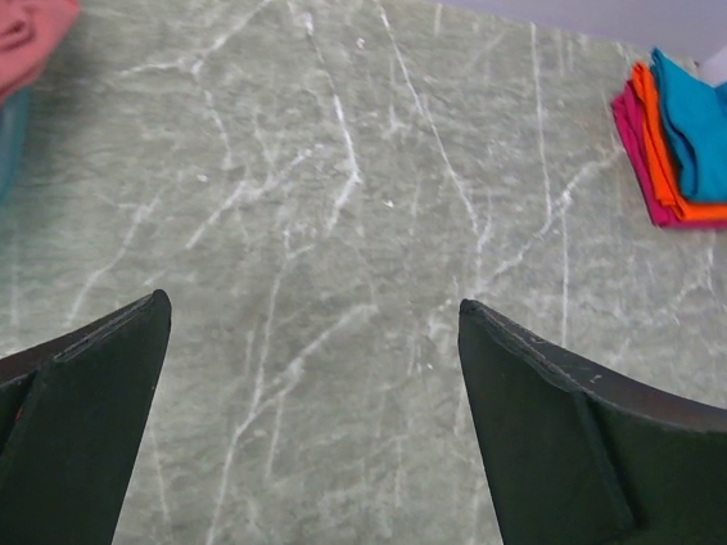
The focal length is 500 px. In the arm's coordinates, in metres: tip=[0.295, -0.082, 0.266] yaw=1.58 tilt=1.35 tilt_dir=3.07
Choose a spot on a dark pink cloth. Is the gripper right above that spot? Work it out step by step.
Dark pink cloth: at (1, 4)
Going straight down, the gripper lands at: (206, 415)
Gap right in the picture ≈ -0.176 m
Gap up in the picture ≈ 0.237 m
Picture right, in the arm's axes = (cos(yaw), sin(yaw)) = (cos(1.58), sin(1.58)) = (-0.009, 1.000)
Picture up, in the arm's axes = (-sin(yaw), cos(yaw)) = (-1.000, -0.009)
Move = gap right × picture right + gap up × picture up = -0.176 × (-0.009, 1.000) + 0.237 × (-1.000, -0.009) = (-0.235, -0.178) m
New position = tip + move = (0.295, -0.082) + (-0.235, -0.178) = (0.060, -0.260) m
Distance to move = √((-0.235)² + (-0.178)²) = 0.295 m
Lined up (within 0.02 m)? 0.295 ≥ 0.02, so no
